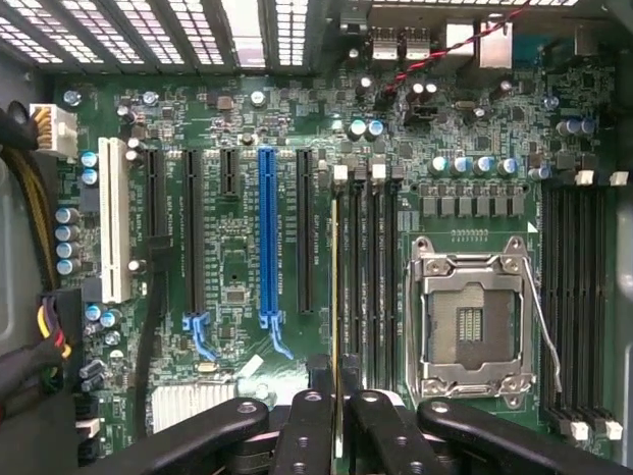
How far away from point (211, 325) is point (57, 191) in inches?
4.40

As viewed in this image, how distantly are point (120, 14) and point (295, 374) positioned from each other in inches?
7.59

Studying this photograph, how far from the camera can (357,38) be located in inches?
8.43

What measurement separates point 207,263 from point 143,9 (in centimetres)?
12.4

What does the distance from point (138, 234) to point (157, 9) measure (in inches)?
4.52

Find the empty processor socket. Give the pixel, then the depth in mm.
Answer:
[470,326], 232 mm

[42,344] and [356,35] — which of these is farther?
[356,35]

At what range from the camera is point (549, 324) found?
23.4 centimetres

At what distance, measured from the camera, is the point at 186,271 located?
8.60 inches

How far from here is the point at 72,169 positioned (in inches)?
8.60

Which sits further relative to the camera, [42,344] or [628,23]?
[628,23]

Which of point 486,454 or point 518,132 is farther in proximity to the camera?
point 518,132

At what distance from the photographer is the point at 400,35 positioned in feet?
0.712

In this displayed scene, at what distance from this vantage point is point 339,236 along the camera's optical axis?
0.739ft

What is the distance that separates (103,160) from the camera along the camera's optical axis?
8.07 inches

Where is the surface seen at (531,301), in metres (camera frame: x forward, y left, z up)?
(0.234, -0.126, -0.038)

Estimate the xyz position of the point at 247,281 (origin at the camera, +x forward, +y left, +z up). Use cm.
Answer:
(22.6, 3.9, -2.5)

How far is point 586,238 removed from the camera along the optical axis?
23.5 cm
